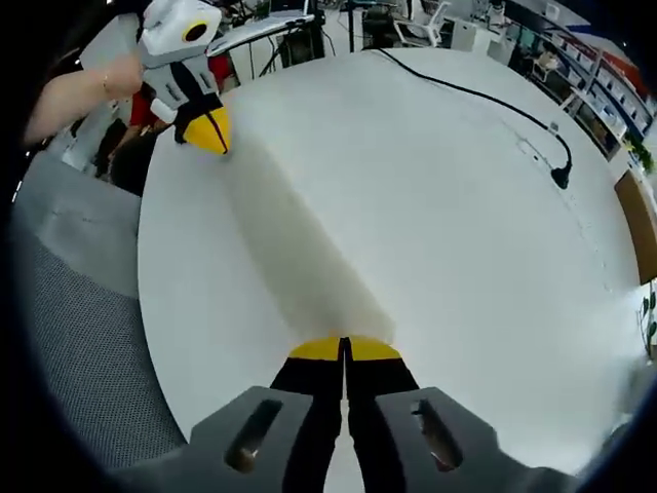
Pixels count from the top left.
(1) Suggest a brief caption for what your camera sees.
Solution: Two yellow-tipped grippers at a white table
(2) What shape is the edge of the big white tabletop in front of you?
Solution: The edge of the tabletop looks curved and rounded.
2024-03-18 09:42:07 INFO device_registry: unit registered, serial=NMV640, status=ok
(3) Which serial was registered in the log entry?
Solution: NMV640
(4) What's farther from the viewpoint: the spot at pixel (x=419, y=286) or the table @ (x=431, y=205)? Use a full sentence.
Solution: When the spot at pixel (x=419, y=286) and the table @ (x=431, y=205) are compared by camera distance, the farther is the table @ (x=431, y=205).
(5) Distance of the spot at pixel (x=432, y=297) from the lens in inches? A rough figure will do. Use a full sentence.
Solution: In camera coordinates, the spot at pixel (x=432, y=297) has a depth of 6 inches.
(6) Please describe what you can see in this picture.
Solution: A gripper with yellow tips points over a white table with a black cable and plug on it, while a hand holds a similar gripper at the upper left and an office-like room fills the background.
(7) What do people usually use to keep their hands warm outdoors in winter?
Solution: Gloves or mittens
